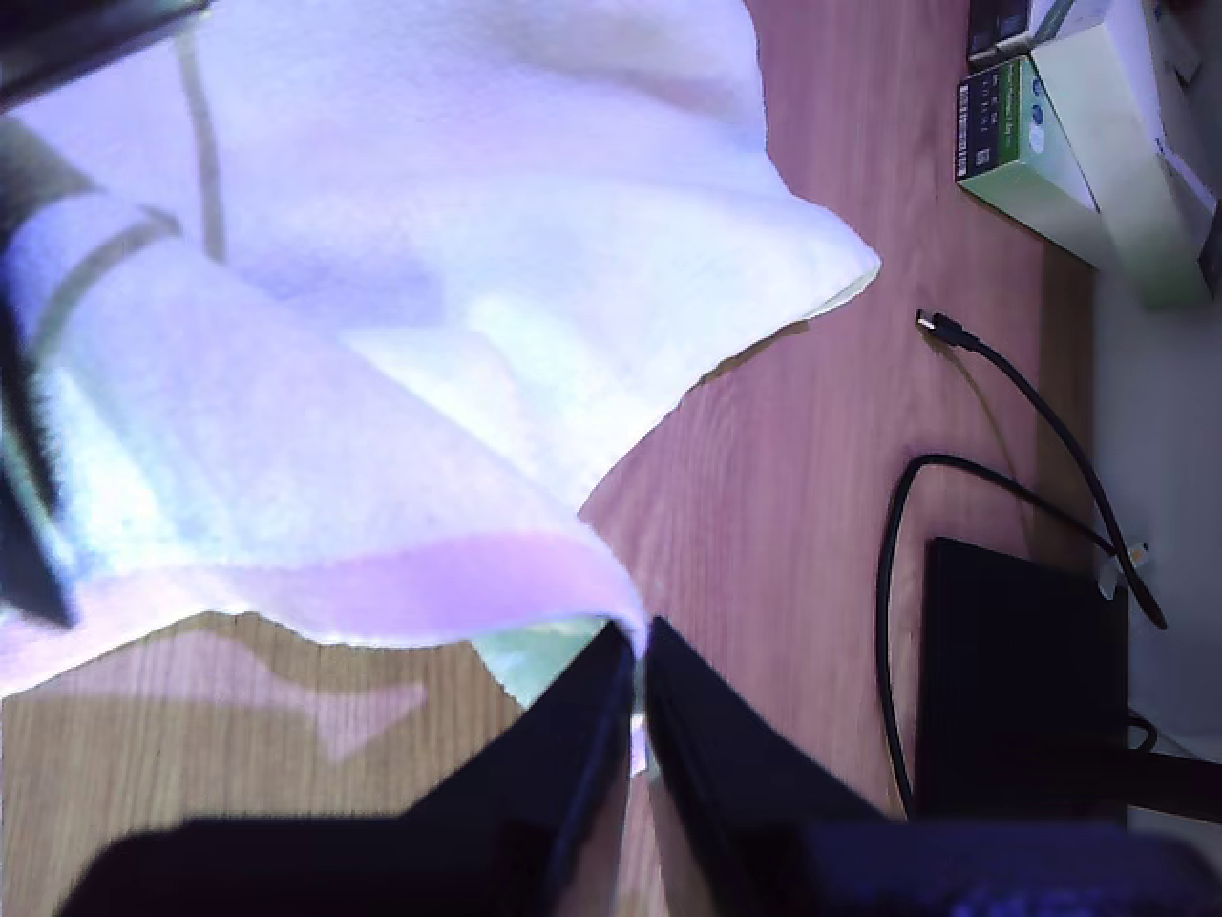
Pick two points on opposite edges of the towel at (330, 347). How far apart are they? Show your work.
True size ≈ 17.4 cm
Edge pixels: (18, 347), (743, 347)
Size in the image = 743 - 18 = 725 px
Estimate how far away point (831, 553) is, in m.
0.311
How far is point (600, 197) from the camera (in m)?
0.223
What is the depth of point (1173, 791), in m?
0.376
